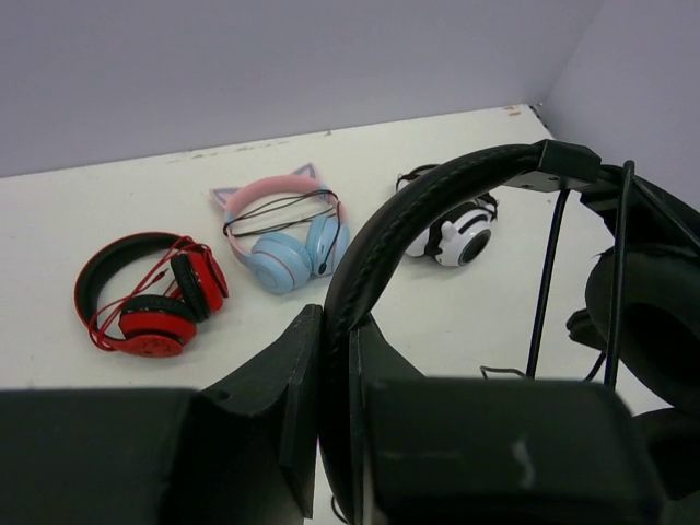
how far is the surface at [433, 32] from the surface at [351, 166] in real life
Just about 25.0 centimeters.

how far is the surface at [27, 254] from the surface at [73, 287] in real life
Just about 8.8 centimeters.

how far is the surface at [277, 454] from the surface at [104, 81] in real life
Just about 67.2 centimeters.

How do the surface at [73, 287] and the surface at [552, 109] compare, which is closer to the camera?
The surface at [73, 287] is nearer.

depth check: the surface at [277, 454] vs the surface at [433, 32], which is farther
Looks like the surface at [433, 32].

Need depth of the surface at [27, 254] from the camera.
57.9 centimeters from the camera.

